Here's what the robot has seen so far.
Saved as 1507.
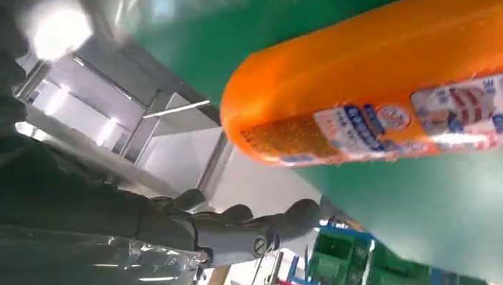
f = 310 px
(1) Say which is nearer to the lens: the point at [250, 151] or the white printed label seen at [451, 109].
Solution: white printed label seen at [451, 109]
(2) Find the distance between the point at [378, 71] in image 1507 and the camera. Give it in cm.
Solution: 13.5
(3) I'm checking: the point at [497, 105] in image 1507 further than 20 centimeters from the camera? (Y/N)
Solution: N.
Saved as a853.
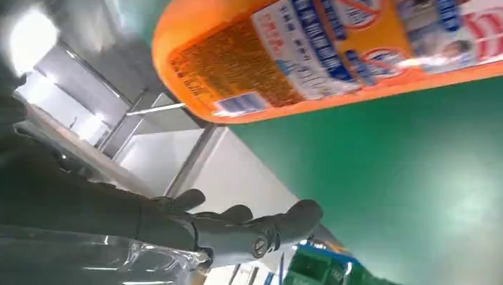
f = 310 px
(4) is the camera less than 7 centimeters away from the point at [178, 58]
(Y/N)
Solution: N.
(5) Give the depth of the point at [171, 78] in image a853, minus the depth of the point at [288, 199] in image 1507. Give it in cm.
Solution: -124.8
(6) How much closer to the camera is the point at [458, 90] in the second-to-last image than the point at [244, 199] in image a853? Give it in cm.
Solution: 115.3
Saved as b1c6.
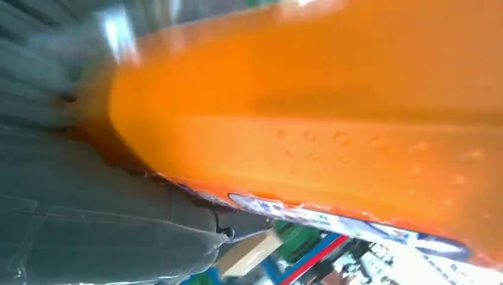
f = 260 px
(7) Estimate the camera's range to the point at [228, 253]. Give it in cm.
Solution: 82.4
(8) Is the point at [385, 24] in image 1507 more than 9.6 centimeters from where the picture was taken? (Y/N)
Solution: Y.
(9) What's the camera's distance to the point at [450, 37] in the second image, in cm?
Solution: 9.1
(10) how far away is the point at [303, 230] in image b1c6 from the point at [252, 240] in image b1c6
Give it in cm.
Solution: 146.8
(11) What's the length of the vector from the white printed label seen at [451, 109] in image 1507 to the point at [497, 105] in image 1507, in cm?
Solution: 1.5
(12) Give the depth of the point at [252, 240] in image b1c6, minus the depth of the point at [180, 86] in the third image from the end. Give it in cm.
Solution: -113.9
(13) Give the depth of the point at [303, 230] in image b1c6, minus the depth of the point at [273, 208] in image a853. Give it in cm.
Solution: 80.4
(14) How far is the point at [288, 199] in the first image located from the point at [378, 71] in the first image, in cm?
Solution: 131.7
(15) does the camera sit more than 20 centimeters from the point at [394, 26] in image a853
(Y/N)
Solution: N.
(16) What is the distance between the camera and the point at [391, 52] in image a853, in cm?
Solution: 10.3
